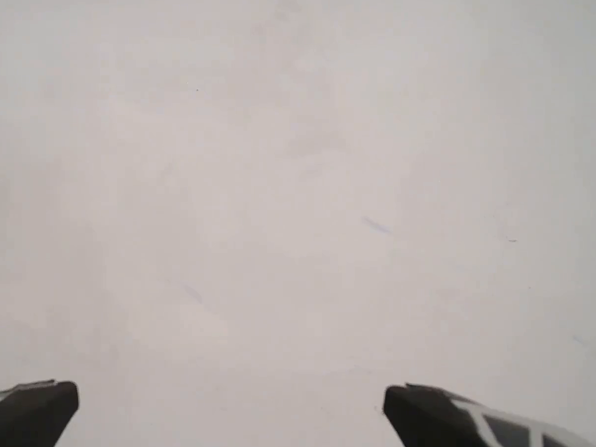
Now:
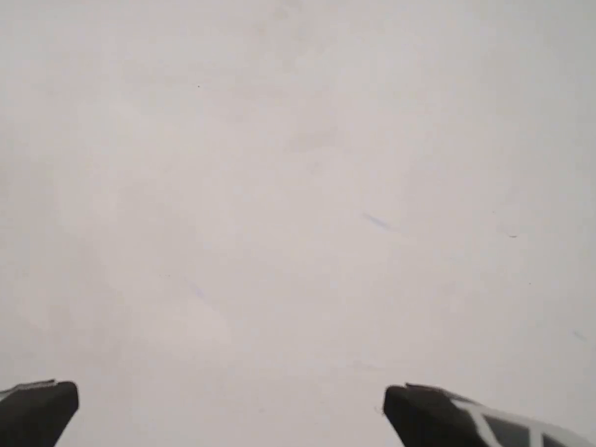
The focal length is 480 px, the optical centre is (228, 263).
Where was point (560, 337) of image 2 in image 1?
[559, 338]
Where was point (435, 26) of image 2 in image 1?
[433, 28]
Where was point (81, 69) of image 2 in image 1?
[79, 71]
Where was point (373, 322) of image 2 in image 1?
[372, 324]
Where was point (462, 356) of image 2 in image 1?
[460, 358]
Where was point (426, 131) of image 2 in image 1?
[424, 133]
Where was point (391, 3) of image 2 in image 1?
[390, 5]
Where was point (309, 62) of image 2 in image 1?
[308, 64]
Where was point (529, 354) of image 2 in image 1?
[528, 356]
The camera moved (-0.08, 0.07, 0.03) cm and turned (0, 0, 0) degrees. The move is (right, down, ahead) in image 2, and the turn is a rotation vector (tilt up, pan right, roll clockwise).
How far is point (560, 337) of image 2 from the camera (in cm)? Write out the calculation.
Match in image 1: (559, 338)
Lens distortion: too large to triangulate
Depth by eye ≈ 20.9 cm
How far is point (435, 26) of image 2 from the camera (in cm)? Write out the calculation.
Match in image 1: (433, 28)
Lens distortion: too large to triangulate
Depth by eye ≈ 19.7 cm
